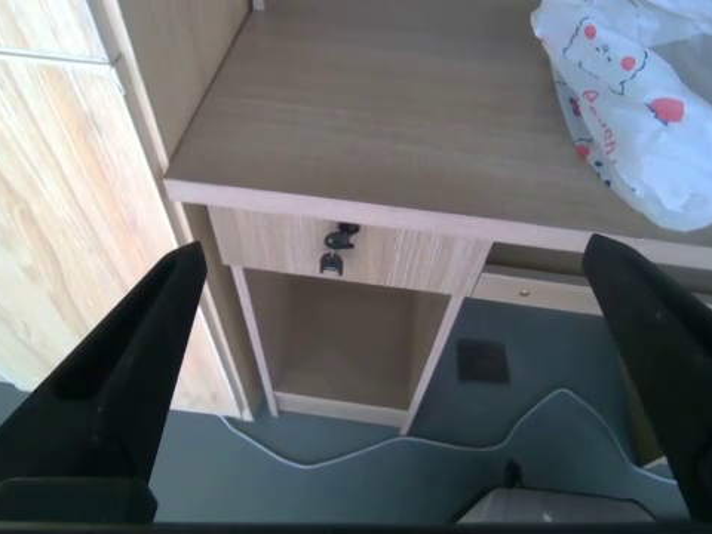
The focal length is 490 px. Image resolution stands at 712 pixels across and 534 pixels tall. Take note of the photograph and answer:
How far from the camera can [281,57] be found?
0.591 metres

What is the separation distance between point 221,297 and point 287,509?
20.87 inches

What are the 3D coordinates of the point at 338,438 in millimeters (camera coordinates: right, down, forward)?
(-36, 372, 1044)

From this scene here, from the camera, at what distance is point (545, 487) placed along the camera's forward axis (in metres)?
0.990

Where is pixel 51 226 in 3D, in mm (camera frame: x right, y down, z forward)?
(-357, -48, 561)

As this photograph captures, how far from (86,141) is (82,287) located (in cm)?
29.2

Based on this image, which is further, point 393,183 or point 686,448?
point 393,183

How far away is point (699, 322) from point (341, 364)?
0.927 m

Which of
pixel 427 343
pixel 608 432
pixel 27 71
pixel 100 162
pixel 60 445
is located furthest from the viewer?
pixel 608 432

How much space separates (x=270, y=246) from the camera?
0.537 meters

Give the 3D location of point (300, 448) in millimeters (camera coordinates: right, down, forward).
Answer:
(-119, 390, 1031)

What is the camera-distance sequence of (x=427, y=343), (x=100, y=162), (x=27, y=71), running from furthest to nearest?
(x=427, y=343) → (x=100, y=162) → (x=27, y=71)

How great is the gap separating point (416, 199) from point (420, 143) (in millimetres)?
82

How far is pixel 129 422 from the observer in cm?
8.6

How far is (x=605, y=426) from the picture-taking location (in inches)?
41.65

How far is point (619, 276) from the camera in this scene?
11.4 centimetres

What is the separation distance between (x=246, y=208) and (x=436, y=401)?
766 millimetres

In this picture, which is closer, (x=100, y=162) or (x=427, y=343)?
(x=100, y=162)

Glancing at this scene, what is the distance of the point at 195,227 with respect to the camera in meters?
0.538

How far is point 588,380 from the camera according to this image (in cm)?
112.0

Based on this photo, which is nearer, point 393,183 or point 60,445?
point 60,445

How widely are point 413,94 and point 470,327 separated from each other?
0.755 m

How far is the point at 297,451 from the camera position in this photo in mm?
1028
